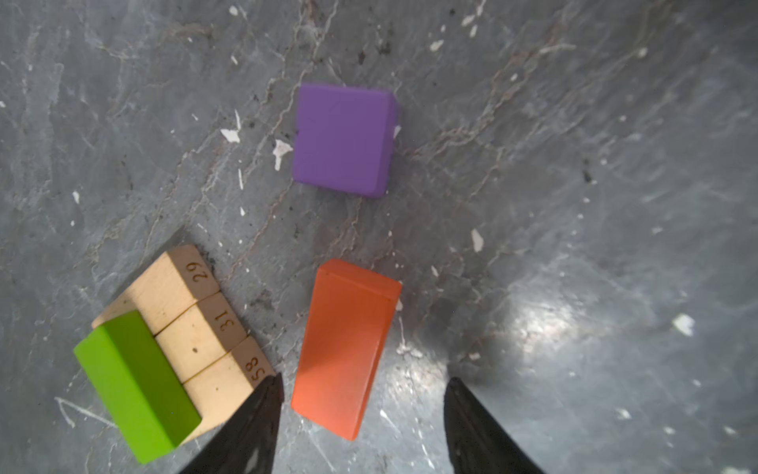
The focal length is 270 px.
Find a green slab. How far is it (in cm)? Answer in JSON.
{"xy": [135, 381], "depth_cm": 11.3}
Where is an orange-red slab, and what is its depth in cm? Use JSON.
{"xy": [348, 348], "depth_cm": 9.6}
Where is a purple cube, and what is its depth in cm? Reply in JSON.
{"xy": [344, 137], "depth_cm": 8.2}
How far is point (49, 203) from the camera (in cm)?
15.5
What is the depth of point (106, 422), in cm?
18.1
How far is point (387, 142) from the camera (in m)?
0.084
